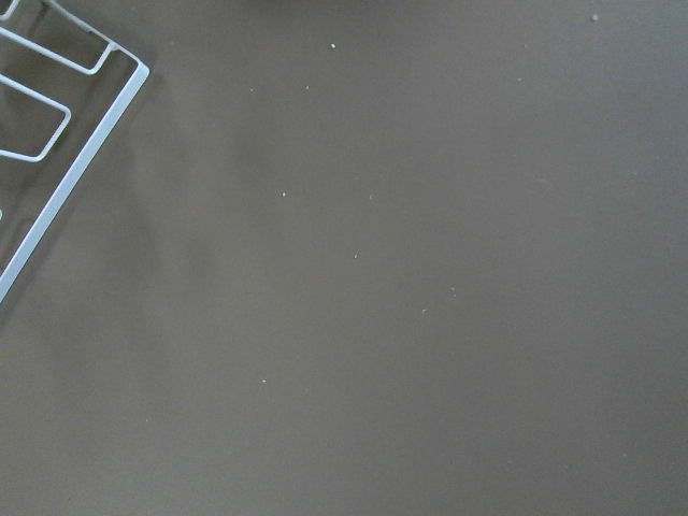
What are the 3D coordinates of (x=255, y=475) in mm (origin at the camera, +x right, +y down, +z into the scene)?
(-62, 150, 349)

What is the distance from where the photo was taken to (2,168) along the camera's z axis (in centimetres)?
35.7

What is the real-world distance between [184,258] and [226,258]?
30 mm

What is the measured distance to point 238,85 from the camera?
0.351 metres

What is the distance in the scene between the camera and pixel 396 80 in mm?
347

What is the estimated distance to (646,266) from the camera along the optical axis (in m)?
0.339

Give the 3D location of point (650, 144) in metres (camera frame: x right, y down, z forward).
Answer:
(0.209, -0.079, 0.340)

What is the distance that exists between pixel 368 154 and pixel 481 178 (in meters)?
0.080

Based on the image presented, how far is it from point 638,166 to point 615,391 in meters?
0.155

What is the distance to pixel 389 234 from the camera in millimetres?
347

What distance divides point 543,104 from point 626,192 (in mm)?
82

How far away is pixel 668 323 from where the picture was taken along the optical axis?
1.110 feet

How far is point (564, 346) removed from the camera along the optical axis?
0.341m

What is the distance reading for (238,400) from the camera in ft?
1.148

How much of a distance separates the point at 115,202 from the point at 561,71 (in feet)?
1.062

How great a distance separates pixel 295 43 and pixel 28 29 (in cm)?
19.2

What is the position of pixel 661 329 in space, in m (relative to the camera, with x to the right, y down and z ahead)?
(0.215, 0.047, 0.339)

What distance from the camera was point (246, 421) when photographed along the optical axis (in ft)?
1.147
